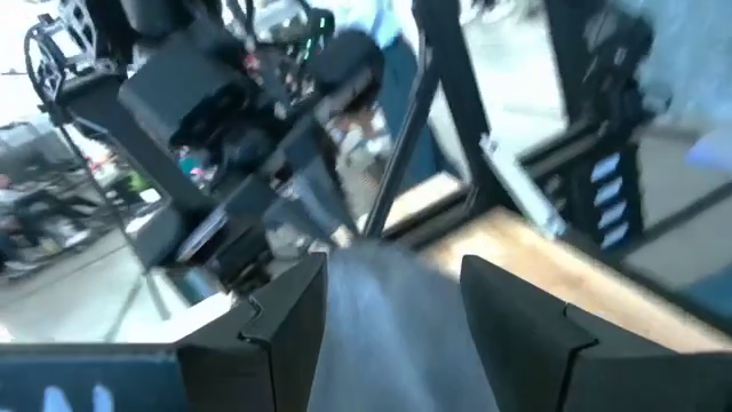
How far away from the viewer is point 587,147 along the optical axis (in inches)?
22.41

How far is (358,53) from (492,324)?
0.585ft

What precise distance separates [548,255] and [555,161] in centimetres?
20.6

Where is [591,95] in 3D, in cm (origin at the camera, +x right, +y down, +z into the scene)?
(35.6, -18.1, 58.6)

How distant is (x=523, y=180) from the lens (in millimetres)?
485

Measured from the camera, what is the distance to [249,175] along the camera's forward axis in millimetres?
220

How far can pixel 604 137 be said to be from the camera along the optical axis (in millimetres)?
571

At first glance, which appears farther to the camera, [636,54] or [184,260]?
[636,54]

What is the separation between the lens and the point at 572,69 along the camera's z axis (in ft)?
7.283

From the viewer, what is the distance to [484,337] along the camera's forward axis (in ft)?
0.297

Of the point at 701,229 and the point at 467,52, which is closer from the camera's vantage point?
the point at 467,52

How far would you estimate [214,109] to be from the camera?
0.192m

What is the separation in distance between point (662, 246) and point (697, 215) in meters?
0.238

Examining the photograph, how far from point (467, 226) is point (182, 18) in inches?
17.43

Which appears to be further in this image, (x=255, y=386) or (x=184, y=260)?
(x=184, y=260)

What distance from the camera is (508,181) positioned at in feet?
1.613

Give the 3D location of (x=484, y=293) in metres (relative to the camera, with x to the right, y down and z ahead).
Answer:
(0.028, 0.020, 0.089)
